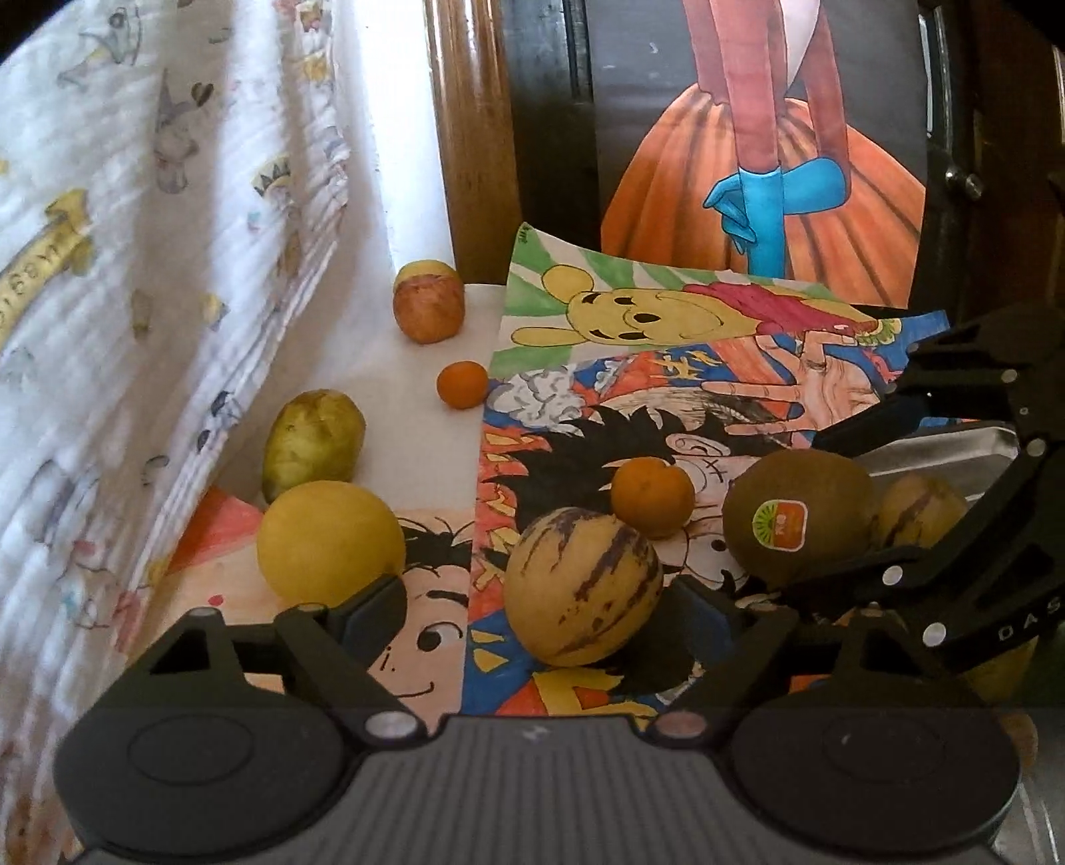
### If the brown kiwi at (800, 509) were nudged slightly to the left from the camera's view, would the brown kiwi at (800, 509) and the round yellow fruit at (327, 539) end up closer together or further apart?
closer together

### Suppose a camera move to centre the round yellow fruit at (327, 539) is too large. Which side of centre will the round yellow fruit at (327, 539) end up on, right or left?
right

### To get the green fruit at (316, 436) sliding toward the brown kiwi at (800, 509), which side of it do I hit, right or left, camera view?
left

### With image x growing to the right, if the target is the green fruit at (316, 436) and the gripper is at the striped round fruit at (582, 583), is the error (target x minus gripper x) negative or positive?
negative

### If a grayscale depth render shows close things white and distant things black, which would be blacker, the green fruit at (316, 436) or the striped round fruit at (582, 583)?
the green fruit

